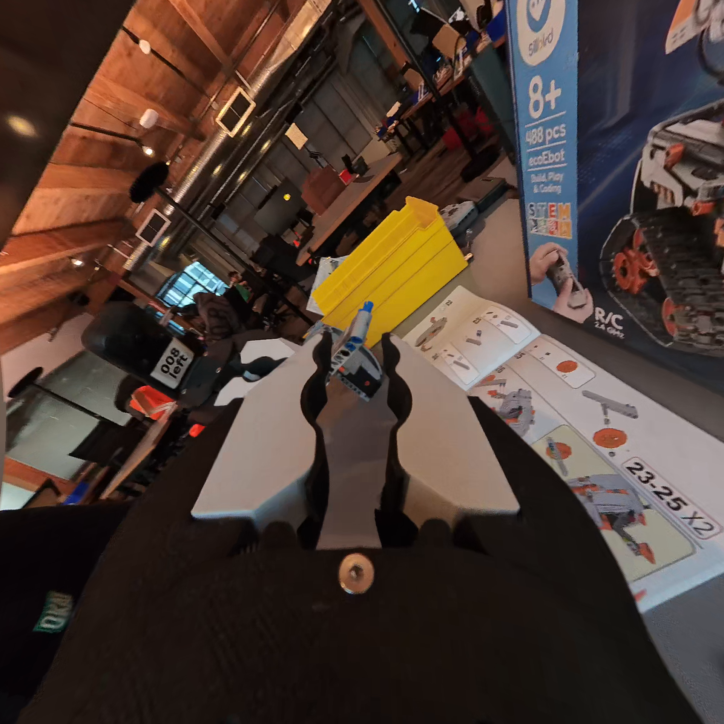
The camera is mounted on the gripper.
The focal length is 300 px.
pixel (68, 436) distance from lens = 4567mm
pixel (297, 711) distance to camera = 38mm
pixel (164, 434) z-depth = 2407mm
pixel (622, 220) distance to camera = 170mm
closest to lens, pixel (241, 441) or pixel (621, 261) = pixel (241, 441)
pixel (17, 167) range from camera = 2195mm
